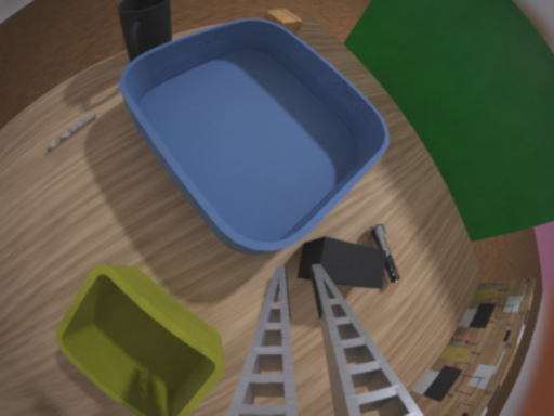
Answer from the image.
> What depth does the camera see the mug at x=147, y=24 at?
0.189 metres
> What depth does the camera see the spot at x=357, y=211 at?
0.287 metres
> What depth does the camera see the bin at x=140, y=343 at?
0.175 metres
> What depth does the camera see the block at x=344, y=262 at?
0.204 metres
> What depth does the camera see the spot at x=194, y=174 at?
0.238 metres
